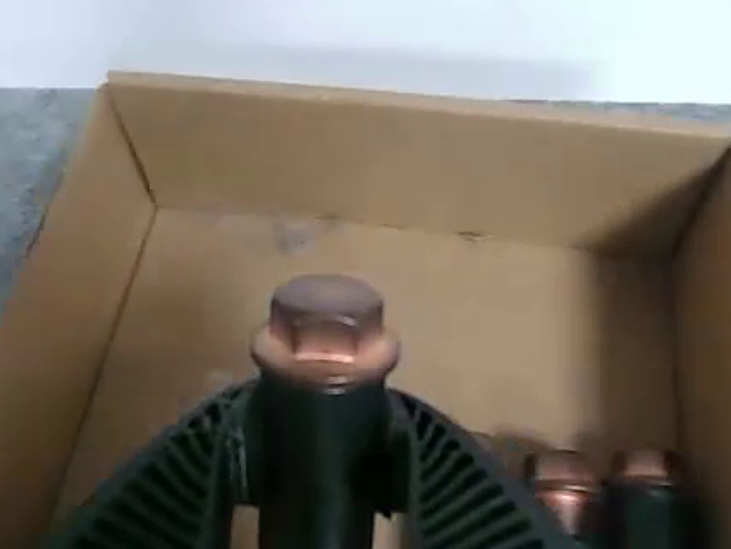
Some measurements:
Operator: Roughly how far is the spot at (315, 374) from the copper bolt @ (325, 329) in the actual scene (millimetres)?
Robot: 6
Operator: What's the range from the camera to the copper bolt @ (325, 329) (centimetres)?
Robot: 10.6
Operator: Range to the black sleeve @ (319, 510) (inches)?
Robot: 4.4
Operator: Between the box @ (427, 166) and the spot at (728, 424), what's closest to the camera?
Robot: spot at (728, 424)
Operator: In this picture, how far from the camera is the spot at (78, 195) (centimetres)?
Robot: 19.9
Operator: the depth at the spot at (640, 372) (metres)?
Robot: 0.210
